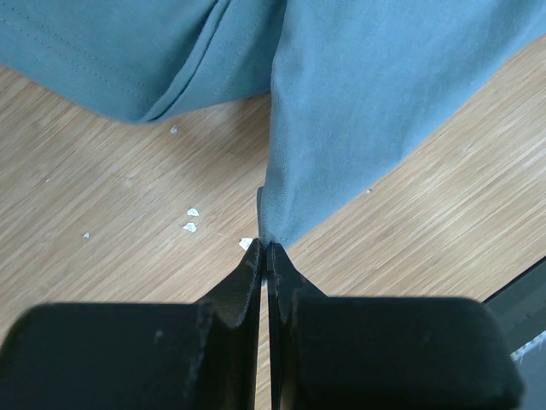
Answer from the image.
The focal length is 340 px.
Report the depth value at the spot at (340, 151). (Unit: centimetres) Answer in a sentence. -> Seen from the camera, the spot at (340, 151) lies at a depth of 18.4 cm.
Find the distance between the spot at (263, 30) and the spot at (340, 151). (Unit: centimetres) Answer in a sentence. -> A straight line from the spot at (263, 30) to the spot at (340, 151) would be 7.4 cm long.
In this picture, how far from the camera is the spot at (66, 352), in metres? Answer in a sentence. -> The spot at (66, 352) appears at a camera distance of 0.031 m.
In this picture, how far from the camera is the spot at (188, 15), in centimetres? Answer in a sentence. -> The depth of the spot at (188, 15) is 16.0 cm.
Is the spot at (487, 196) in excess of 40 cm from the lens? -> no
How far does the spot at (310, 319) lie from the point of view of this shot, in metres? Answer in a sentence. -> The spot at (310, 319) sits 0.037 m from the camera.
